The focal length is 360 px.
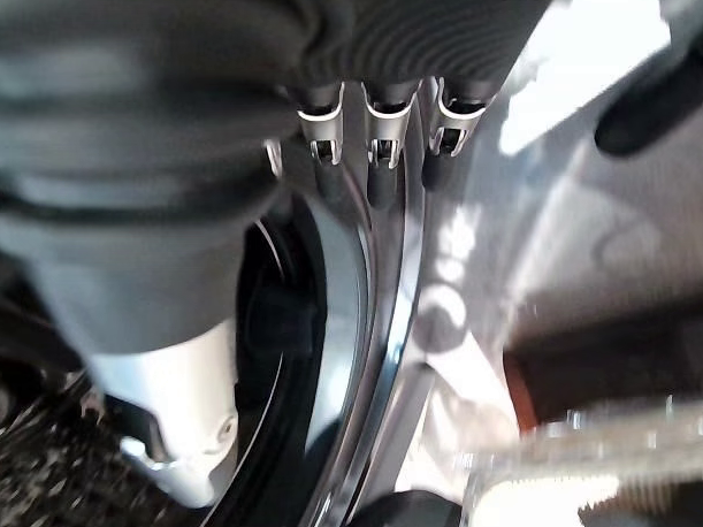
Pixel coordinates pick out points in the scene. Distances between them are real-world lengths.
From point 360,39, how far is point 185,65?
0.030 metres

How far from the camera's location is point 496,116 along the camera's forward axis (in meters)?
0.488

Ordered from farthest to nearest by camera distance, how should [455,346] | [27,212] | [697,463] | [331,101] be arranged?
[455,346]
[697,463]
[331,101]
[27,212]

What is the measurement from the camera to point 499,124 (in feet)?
1.611

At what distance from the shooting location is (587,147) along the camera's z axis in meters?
0.470

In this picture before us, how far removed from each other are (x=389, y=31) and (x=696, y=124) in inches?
20.60

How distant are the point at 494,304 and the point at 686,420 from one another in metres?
0.385

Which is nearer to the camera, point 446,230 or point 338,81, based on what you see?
point 338,81

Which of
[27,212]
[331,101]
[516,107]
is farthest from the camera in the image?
[516,107]

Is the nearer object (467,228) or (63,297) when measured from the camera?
(63,297)

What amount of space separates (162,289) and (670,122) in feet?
1.775

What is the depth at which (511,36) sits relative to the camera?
7.2cm

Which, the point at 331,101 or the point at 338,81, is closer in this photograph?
the point at 338,81

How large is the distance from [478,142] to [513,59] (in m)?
0.461

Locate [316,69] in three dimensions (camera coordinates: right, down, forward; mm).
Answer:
(-6, -35, 68)

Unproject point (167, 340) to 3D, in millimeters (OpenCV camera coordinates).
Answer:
(-40, 17, 76)

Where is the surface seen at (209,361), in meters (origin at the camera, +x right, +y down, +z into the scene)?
(-0.034, 0.024, 0.085)

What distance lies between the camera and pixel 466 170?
52.7cm

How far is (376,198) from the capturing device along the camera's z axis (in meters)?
0.152

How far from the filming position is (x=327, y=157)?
0.133 meters

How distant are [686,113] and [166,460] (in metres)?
0.556

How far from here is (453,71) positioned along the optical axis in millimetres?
78

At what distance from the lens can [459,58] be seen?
0.074m
